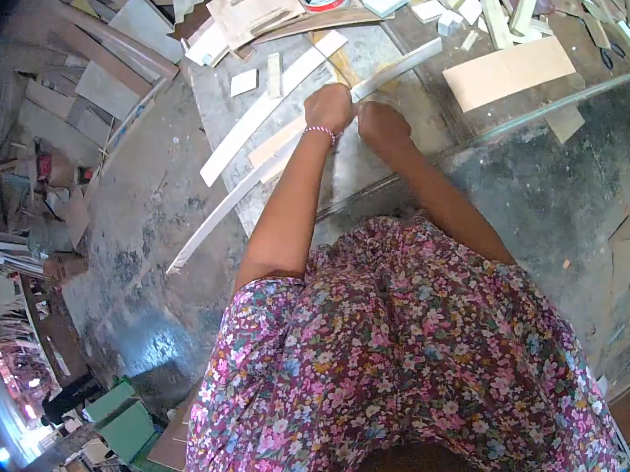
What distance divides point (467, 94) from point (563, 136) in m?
1.309

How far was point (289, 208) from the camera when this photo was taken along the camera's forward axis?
0.283 metres

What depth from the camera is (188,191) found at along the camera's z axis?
1715 millimetres

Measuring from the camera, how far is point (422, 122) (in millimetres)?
410

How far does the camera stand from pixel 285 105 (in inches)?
19.33

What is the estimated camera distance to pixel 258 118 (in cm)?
50.4

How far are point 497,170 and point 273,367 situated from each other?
135.7 centimetres

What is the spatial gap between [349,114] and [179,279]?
1.986m

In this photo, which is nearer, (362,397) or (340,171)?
(362,397)

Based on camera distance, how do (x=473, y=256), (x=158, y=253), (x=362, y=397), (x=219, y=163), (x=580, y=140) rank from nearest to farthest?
(x=362, y=397) → (x=473, y=256) → (x=219, y=163) → (x=580, y=140) → (x=158, y=253)

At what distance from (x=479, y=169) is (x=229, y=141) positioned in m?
1.134

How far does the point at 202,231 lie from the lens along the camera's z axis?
522mm

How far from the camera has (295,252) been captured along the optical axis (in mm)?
279

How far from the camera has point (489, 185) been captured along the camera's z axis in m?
1.103

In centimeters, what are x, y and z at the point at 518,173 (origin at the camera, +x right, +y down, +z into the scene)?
(99.4, -32.0, 104.5)

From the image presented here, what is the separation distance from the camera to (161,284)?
2.058 m

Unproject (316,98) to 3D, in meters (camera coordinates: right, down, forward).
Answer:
(-0.005, -0.206, 0.372)

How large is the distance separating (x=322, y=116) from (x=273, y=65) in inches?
9.32

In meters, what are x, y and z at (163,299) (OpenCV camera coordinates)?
(-1.381, 0.548, 2.112)

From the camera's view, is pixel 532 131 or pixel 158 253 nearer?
pixel 532 131

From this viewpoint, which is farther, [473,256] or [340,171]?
[340,171]

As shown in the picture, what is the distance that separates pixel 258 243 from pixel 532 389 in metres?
0.267

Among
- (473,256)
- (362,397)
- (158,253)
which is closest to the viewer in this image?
(362,397)
